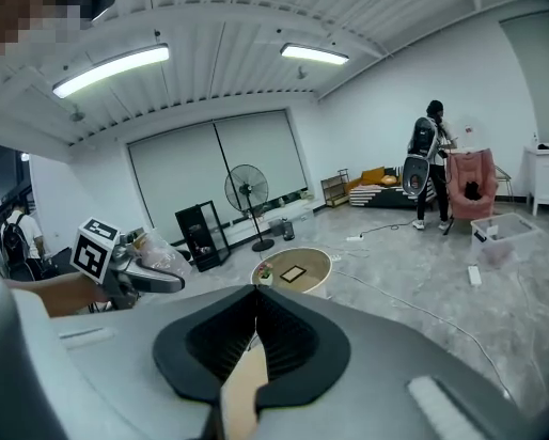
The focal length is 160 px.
1. What's the camera's distance to the point at <312, 255>?
[A] 2.71 m
[B] 5.63 m
[C] 11.71 m
[D] 1.30 m
[D] 1.30 m
2. What's the camera's distance to the point at <238, 230>?
[A] 3.12 m
[B] 1.54 m
[C] 0.38 m
[D] 0.76 m
[A] 3.12 m
3. What's the camera's distance to the point at <354, 91>?
[A] 1.80 m
[B] 2.75 m
[C] 6.37 m
[D] 4.19 m
[B] 2.75 m
4. What's the camera's distance to the point at <212, 116>?
[A] 5.58 m
[B] 2.63 m
[C] 1.24 m
[B] 2.63 m
5. What's the camera's distance to the point at <218, 161>?
[A] 5.19 m
[B] 2.97 m
[C] 1.69 m
[D] 9.09 m
[B] 2.97 m
6. What's the camera's distance to the point at <166, 163>?
[A] 2.55 m
[B] 4.42 m
[C] 0.85 m
[D] 1.47 m
[A] 2.55 m
